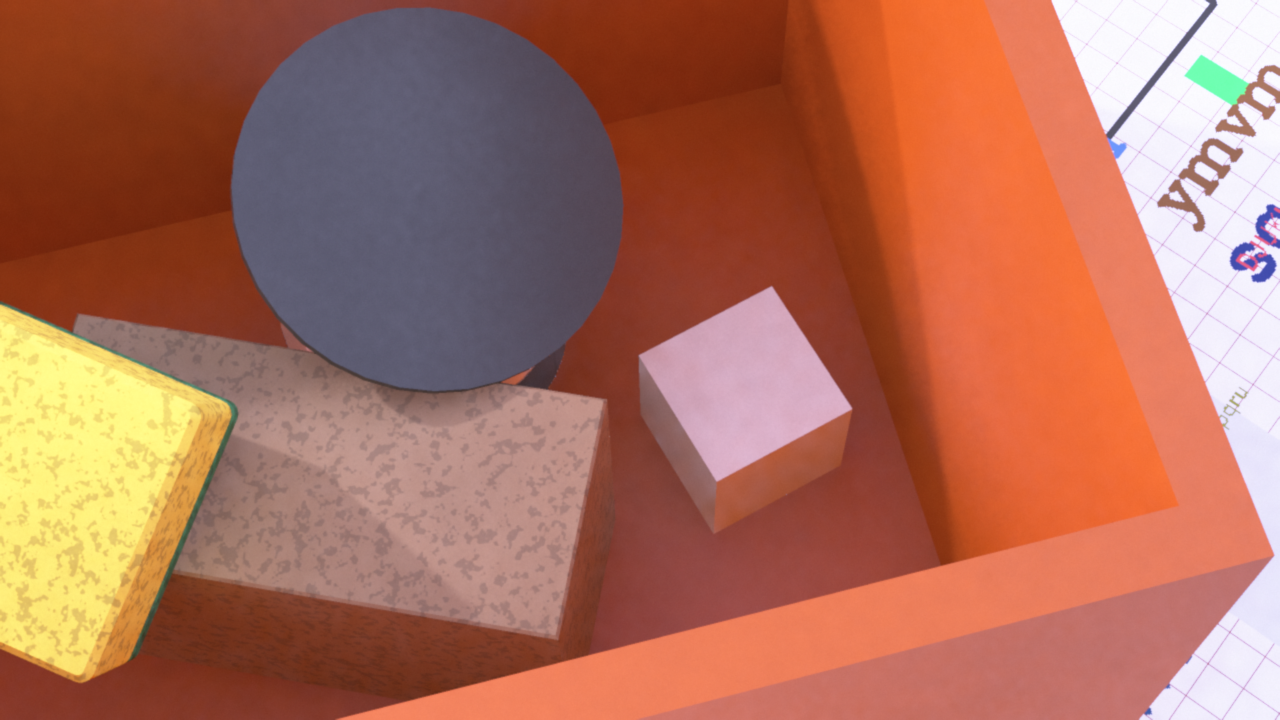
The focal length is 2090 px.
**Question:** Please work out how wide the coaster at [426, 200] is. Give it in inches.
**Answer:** 4.0 inches

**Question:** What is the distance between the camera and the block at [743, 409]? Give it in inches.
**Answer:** 23.2 inches

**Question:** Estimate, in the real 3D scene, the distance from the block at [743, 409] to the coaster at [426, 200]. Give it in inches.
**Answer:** 4.4 inches

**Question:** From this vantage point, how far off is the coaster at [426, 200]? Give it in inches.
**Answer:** 21.3 inches

